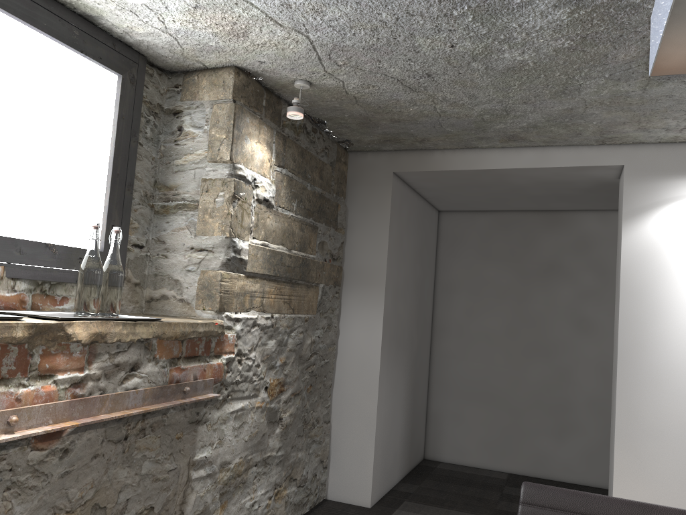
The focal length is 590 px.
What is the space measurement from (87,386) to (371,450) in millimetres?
2140

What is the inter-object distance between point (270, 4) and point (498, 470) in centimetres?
385

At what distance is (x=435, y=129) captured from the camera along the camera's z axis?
126 inches

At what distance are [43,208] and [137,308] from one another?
61 cm

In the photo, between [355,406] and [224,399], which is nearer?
[224,399]

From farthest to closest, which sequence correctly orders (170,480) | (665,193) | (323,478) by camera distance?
(323,478) → (665,193) → (170,480)

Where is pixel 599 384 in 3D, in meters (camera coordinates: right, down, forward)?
(1.89, 0.93, 4.37)

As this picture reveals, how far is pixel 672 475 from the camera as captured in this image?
9.74ft

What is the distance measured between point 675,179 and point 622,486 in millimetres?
1609

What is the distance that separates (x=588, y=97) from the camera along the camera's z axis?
259cm

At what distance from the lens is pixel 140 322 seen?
1.95 meters

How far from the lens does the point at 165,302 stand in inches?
99.2

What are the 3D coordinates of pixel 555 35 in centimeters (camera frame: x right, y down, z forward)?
(73, -77, 205)

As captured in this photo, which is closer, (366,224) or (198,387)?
(198,387)

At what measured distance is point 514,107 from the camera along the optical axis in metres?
2.78

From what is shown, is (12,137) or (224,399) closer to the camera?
(12,137)

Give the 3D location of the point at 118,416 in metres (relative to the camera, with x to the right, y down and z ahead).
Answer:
(-0.68, 0.48, 1.81)

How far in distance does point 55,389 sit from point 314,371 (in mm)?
1821

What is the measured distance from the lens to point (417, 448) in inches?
179

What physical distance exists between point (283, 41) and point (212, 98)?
46cm

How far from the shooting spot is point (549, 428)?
14.6 ft

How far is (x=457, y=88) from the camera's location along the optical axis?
2.59m

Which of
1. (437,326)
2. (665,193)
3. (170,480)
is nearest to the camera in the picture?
(170,480)
